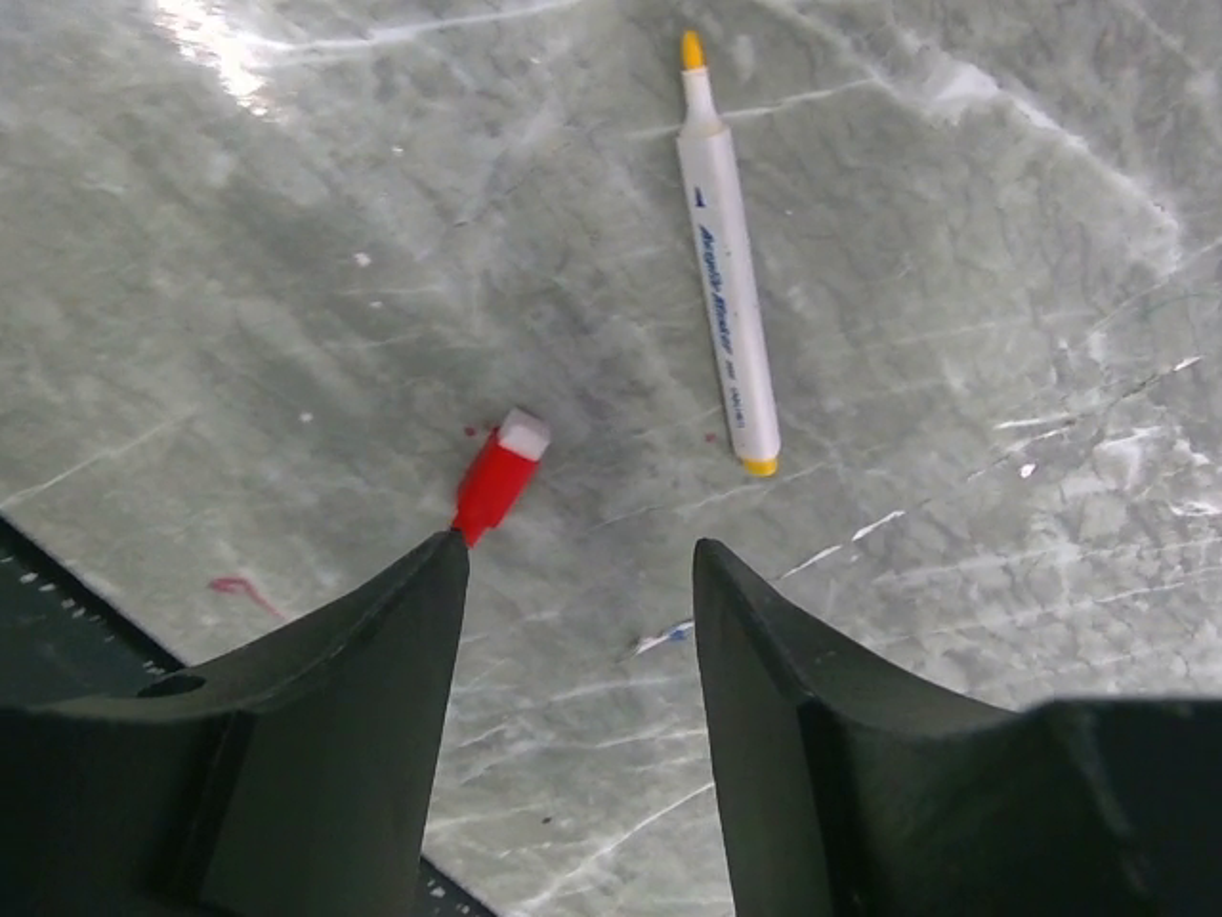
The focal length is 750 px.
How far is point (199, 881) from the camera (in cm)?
6.1
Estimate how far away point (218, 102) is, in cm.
15.5
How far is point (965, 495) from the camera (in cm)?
24.0
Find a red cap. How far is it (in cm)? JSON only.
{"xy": [503, 474], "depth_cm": 19.6}
